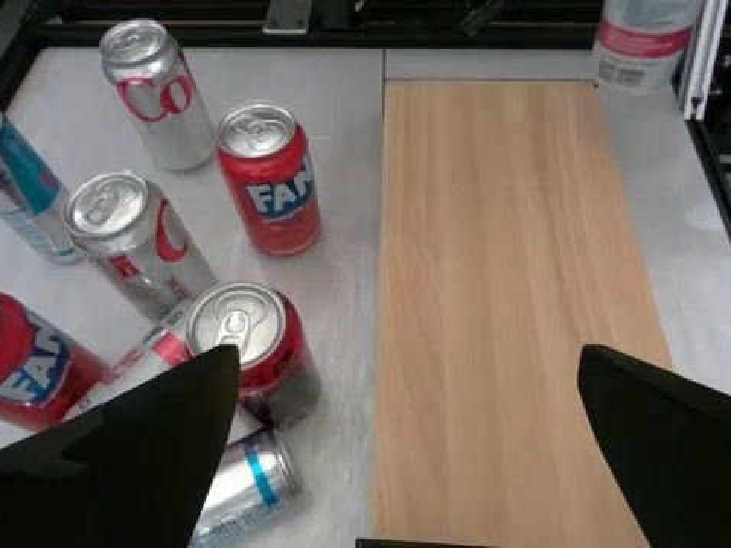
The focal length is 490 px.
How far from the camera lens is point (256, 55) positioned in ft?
1.867

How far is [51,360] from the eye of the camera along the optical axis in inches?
11.82

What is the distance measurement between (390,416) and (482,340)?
0.083 m

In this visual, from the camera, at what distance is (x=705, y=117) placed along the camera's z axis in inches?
24.41

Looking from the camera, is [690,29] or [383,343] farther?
[690,29]

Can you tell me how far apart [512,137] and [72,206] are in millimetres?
345

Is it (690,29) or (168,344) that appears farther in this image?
(690,29)

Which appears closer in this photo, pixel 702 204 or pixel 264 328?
pixel 264 328

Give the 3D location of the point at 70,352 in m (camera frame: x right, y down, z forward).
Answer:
(-0.196, 0.052, 0.322)

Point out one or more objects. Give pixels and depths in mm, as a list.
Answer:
- loose cans [267, 177]: 333 mm

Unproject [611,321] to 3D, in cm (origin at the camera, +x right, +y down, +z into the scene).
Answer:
(17.3, 3.4, 34.7)

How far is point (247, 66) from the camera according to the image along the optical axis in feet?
1.838

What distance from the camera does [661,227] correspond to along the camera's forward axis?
436 millimetres

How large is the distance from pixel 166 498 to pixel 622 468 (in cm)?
8.0

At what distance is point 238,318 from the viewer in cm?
26.7

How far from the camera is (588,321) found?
13.66 inches

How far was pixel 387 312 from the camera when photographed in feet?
1.163

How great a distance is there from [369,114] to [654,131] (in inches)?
11.28
